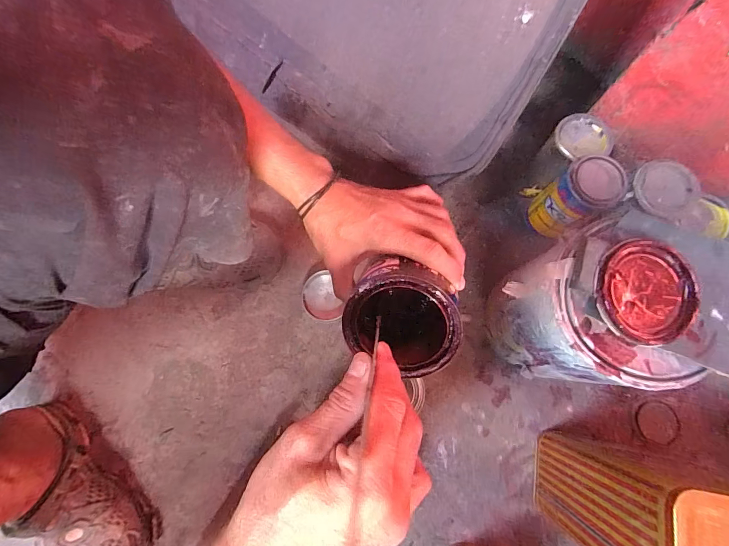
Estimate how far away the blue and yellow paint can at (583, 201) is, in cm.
49.7
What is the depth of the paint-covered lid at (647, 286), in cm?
31.2
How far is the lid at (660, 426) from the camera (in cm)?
48.5
